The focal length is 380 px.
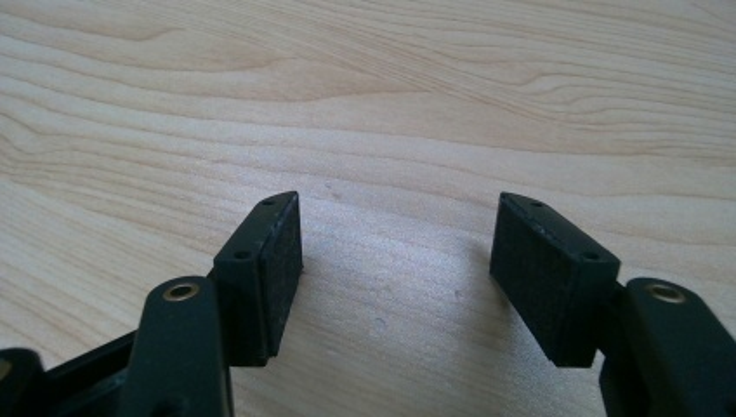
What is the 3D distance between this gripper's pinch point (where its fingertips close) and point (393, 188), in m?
0.015

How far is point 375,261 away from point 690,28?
0.560ft

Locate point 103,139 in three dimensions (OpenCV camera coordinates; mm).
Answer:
(-91, -24, 129)

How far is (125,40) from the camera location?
154 millimetres

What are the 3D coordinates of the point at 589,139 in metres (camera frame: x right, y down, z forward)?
(0.077, -0.024, 0.130)

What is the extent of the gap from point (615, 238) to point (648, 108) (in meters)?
0.059

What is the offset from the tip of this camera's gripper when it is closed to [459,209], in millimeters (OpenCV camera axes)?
(19, -6, 4)

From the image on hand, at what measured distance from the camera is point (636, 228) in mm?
114

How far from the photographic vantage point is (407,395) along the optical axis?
0.091m

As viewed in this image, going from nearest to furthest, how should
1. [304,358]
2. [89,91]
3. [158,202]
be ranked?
1. [304,358]
2. [158,202]
3. [89,91]

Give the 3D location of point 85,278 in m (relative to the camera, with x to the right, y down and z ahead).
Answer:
(-0.079, 0.020, 0.105)

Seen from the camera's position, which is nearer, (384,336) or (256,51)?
(384,336)

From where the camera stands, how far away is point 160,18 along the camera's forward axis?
161 millimetres

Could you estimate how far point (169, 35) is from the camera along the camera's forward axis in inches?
6.14

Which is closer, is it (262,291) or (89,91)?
(262,291)

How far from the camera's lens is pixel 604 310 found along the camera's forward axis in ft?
0.220

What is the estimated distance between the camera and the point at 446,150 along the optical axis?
127 millimetres

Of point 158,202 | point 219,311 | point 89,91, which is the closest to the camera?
point 219,311

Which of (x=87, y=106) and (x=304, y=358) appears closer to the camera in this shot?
(x=304, y=358)

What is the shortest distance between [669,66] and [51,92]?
23.8cm

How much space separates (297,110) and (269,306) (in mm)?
86

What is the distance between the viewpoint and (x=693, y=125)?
0.437 ft

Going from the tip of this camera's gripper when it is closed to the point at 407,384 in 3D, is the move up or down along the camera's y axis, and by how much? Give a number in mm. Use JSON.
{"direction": "down", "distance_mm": 37}

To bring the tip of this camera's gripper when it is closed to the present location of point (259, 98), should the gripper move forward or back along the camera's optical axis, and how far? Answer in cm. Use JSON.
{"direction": "forward", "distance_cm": 2.6}

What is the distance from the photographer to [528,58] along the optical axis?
0.150 metres

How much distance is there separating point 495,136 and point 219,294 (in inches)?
4.06

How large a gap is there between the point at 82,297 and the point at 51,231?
0.085 ft
